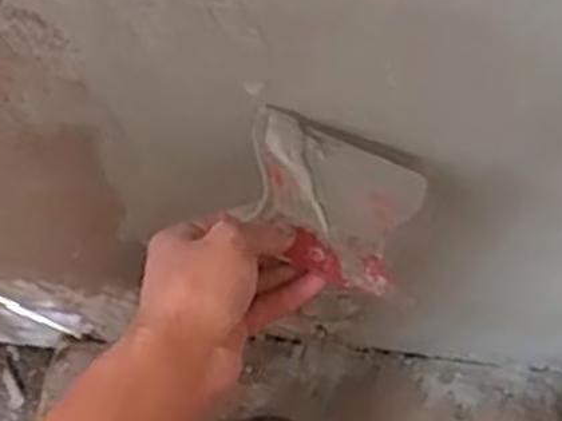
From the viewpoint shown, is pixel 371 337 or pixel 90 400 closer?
pixel 90 400

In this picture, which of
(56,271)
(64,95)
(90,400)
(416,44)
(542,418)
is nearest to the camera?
(90,400)

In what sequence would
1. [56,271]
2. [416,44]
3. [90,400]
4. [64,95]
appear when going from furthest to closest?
[56,271], [64,95], [416,44], [90,400]

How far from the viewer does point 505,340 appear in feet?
4.686

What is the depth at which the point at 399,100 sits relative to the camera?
61.0 cm

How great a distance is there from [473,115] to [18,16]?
0.932 ft

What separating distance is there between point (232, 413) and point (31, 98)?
83.0cm

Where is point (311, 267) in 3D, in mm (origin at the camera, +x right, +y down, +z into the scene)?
(19, 35, 593)

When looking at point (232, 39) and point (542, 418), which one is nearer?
point (232, 39)

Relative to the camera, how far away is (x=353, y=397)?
142.6 cm

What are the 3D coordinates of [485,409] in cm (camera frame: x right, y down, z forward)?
(30.4, 29.7, 142.2)

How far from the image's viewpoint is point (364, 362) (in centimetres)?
143.3

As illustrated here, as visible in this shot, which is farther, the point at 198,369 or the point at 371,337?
the point at 371,337

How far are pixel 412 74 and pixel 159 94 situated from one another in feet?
0.616

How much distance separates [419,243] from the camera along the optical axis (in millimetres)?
1396

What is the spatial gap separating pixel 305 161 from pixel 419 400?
0.878 m

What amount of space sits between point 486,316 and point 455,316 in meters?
0.046

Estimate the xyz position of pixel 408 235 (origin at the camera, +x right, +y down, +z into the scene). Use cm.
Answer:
(18.5, 3.7, 139.0)

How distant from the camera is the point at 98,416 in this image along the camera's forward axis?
0.454 metres

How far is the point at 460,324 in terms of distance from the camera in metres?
1.431

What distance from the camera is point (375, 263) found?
60.8 centimetres

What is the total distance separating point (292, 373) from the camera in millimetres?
1436

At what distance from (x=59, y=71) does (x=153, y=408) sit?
280 millimetres
